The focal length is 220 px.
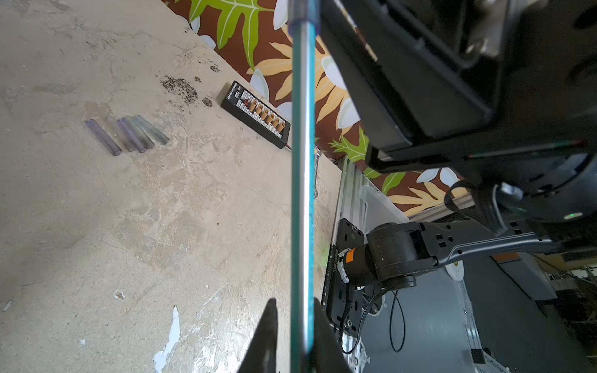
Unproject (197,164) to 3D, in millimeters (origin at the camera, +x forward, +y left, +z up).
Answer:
(326, 151, 32)

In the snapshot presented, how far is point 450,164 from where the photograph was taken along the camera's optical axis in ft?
0.331

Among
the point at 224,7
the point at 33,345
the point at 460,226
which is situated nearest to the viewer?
the point at 33,345

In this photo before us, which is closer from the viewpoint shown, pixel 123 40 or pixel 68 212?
pixel 68 212

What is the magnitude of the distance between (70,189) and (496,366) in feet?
3.101

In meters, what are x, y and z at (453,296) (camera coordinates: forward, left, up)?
(0.668, -0.456, -0.306)

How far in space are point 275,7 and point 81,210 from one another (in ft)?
1.531

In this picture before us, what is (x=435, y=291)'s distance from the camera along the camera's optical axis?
61.3 cm

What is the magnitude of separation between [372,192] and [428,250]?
319 millimetres

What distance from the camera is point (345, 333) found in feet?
1.185

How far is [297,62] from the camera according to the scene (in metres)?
0.062

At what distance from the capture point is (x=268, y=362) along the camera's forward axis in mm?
64

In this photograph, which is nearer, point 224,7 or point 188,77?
point 188,77

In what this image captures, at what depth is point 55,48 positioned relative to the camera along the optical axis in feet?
0.883

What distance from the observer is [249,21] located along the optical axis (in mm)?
480

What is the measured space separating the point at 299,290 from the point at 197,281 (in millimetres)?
244

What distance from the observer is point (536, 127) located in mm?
68
